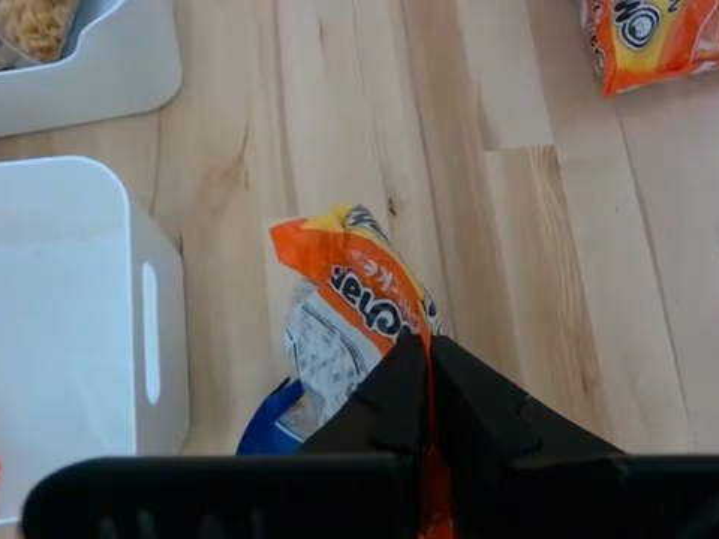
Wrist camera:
Please determine how far apart the white bins located at (x=30, y=300) and the white bin located at (x=30, y=330) are. Use a full sentence. -> The actual distance between the white bins located at (x=30, y=300) and the white bin located at (x=30, y=330) is close to 0.016 m.
Please determine how far apart point (x=656, y=84) and point (x=23, y=449) are. Use a full sentence. -> The actual distance between point (x=656, y=84) and point (x=23, y=449) is close to 0.411 m.
Please determine how far apart point (x=3, y=262) and point (x=535, y=265) are. Use a full sentence. -> The actual distance between point (x=3, y=262) and point (x=535, y=265) is close to 0.288 m.
Please determine how far apart point (x=147, y=21) and point (x=572, y=393) are. Use a full sentence. -> The actual distance between point (x=147, y=21) and point (x=572, y=393) is close to 0.292 m.
Report the depth value at the white bin located at (x=30, y=330). Use a full sentence. -> The distance from the camera to the white bin located at (x=30, y=330) is 0.257 m.
